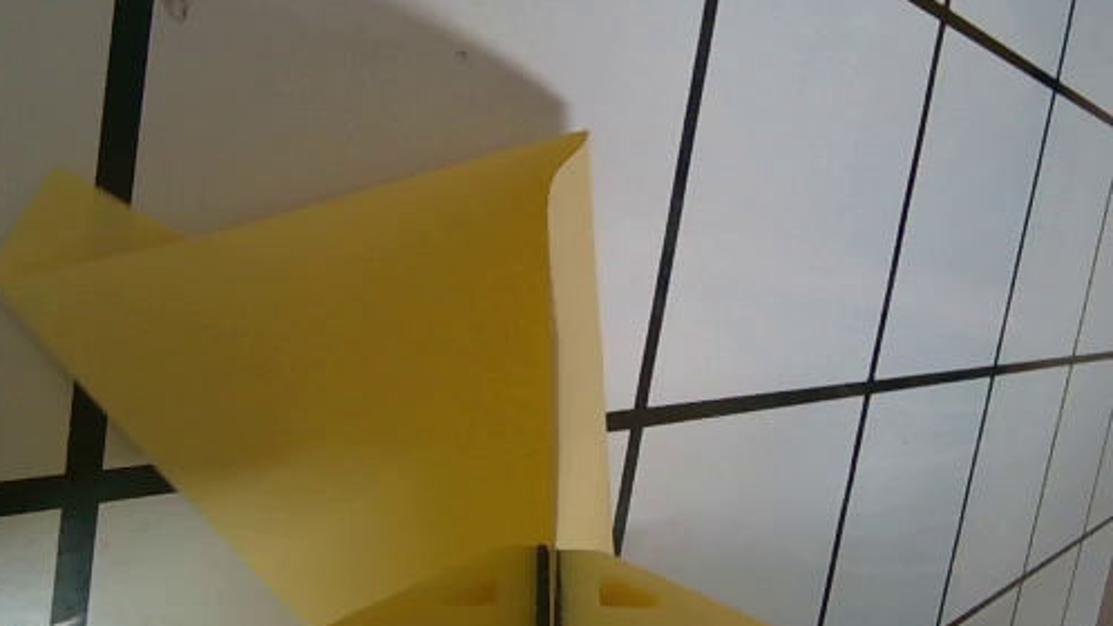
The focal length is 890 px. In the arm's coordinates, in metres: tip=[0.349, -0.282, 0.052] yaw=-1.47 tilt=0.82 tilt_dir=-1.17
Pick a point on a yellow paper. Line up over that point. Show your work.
Yellow paper: at (358, 376)
Spot straight below the gripper: (367, 488)
Offset right in the image ≈ 0.000 m
Offset up in the image ≈ 0.016 m
Image right, in the arm's axes = (cos(yaw), sin(yaw)) = (cos(-1.47), sin(-1.47)) = (0.101, -0.995)
Image up, in the arm's axes = (-sin(yaw), cos(yaw)) = (0.995, 0.101)
Move = offset right · image right + offset up · image up = 0.000 · (0.101, -0.995) + 0.016 · (0.995, 0.101) = (0.016, 0.002) m
Target = tip + move = (0.349, -0.282) + (0.016, 0.002) = (0.365, -0.280) m
Length of the move = √(0.016² + 0.002²) = 0.016 m
Lined up before the move (within 0.02 m)? 0.016 < 0.02, so yes
